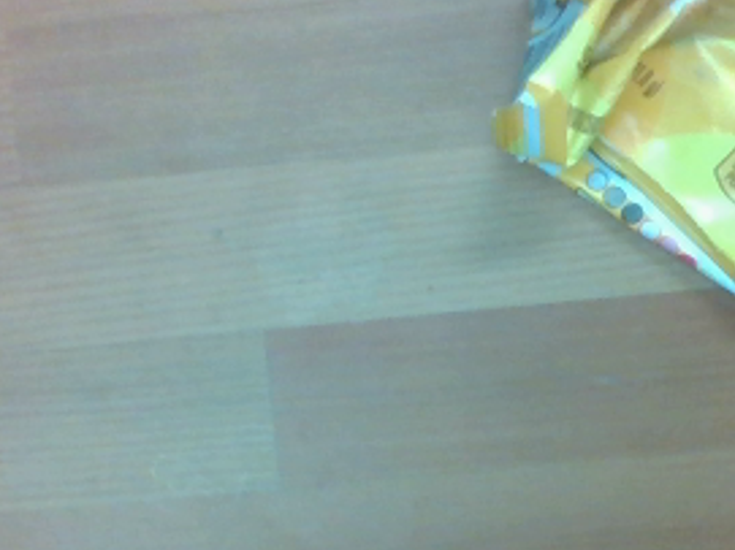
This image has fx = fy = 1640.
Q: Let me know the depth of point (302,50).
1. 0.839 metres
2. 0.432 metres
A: 2
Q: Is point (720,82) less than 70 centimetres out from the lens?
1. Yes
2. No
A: 1
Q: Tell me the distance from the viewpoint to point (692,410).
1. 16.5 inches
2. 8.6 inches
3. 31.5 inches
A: 1
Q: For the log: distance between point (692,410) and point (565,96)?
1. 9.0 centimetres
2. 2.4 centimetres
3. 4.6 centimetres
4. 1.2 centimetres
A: 1
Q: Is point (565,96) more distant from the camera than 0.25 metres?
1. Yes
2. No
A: 1
